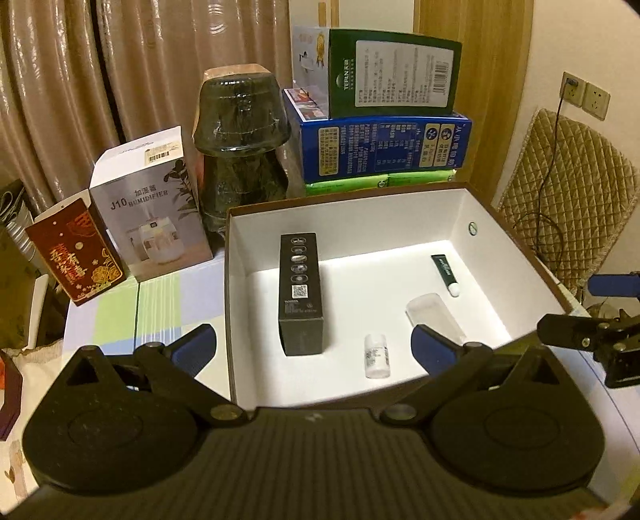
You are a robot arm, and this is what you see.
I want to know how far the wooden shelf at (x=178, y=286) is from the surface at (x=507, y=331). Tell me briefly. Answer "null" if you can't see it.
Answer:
null
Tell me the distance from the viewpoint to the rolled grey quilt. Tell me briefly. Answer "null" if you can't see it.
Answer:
null
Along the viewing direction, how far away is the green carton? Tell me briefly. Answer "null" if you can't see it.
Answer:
Its depth is about 33.3 centimetres.
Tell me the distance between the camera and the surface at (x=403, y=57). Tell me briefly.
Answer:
The camera is 31.8 centimetres from the surface at (x=403, y=57).
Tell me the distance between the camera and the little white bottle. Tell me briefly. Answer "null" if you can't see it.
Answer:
About 30.9 centimetres.
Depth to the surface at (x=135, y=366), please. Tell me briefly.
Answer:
7.7 centimetres, roughly.
